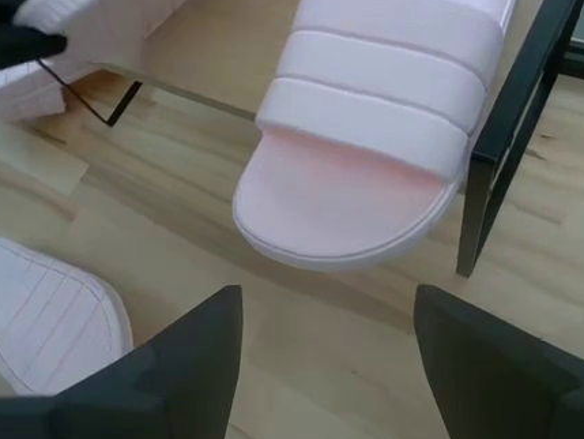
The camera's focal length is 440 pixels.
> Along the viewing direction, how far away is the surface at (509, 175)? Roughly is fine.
About 358 millimetres.
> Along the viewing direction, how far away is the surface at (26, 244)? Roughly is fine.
About 476 millimetres.
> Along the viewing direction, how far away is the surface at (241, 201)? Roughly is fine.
About 207 millimetres.
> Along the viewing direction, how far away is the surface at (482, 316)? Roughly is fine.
About 87 millimetres.
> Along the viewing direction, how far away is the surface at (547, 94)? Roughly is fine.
About 378 millimetres.
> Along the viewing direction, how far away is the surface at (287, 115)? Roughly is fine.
About 196 millimetres.
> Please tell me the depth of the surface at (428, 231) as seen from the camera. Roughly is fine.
About 185 millimetres.
